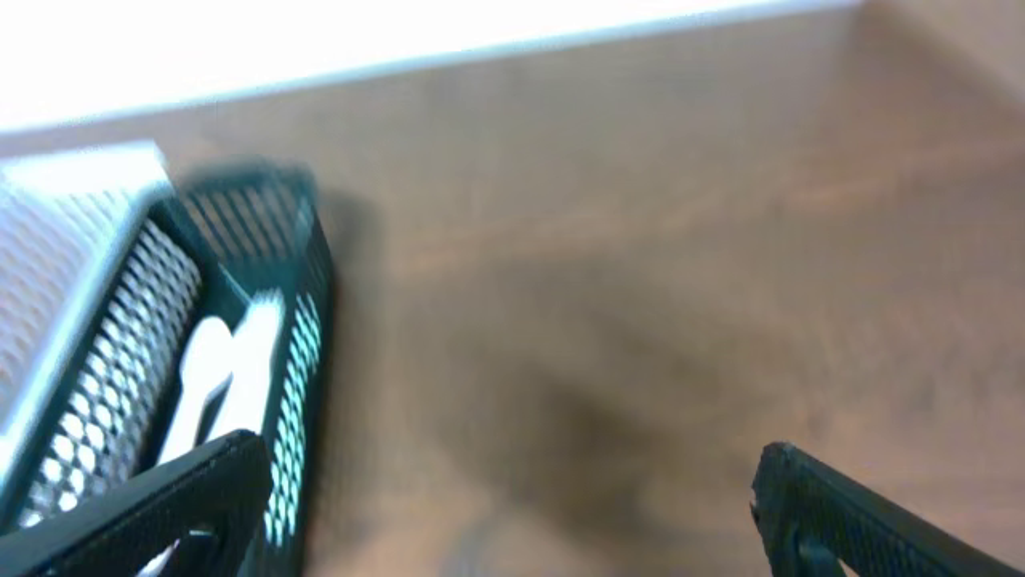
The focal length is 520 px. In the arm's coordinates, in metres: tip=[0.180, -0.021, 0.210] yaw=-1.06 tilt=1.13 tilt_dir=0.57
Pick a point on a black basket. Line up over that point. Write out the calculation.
Black basket: pixel (229, 241)
Spot straight below the gripper: below the image
Gap right in the image: about -0.242 m
Gap up in the image: about 0.251 m
Image right, in the arm's axes = (cos(yaw), sin(yaw)) = (cos(-1.06), sin(-1.06)) = (0.489, -0.872)
Image up, in the arm's axes = (-sin(yaw), cos(yaw)) = (0.872, 0.489)
Move = gap right * image right + gap up * image up = -0.242 * (0.489, -0.872) + 0.251 * (0.872, 0.489) = (0.101, 0.334) m
Target = tip + move = (0.180, -0.021) + (0.101, 0.334) = (0.281, 0.313) m
Distance to move = sqrt(0.101^2 + 0.334^2) = 0.349 m
Lined up before the move (within 0.02 m)? 0.349 >= 0.02, so no
